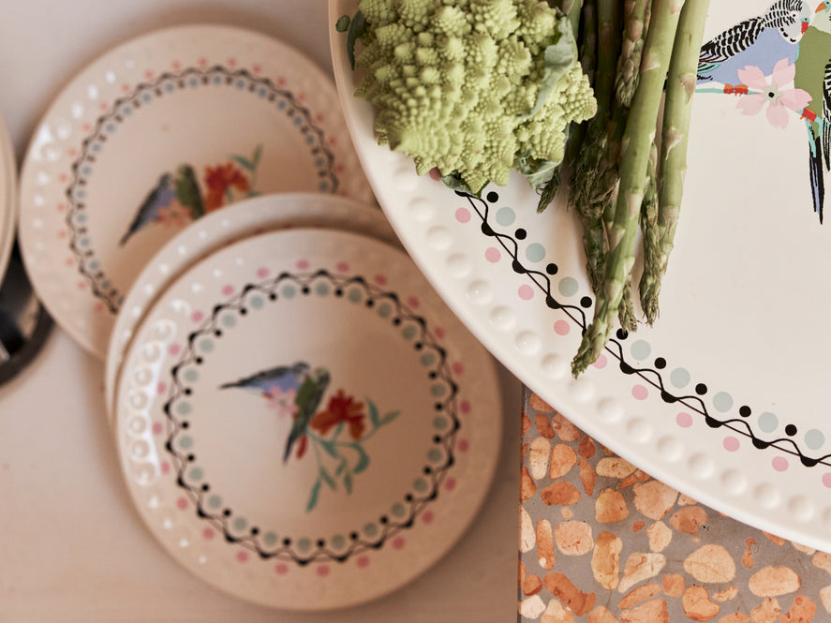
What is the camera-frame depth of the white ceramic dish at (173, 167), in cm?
112.7
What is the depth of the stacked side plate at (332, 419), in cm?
109.4
